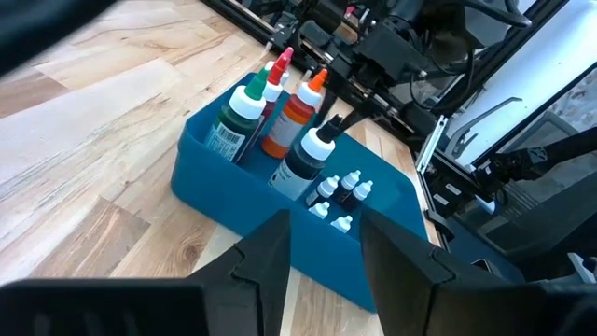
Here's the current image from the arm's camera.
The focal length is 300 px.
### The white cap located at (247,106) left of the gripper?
Yes

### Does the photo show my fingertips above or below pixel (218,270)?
Above

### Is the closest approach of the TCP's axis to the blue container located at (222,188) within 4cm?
No

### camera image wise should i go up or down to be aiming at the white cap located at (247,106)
Up

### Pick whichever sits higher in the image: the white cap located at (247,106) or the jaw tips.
The white cap located at (247,106)

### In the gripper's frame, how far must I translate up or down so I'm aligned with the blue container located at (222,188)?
Down: 4.2cm

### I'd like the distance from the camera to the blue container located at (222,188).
24.8cm

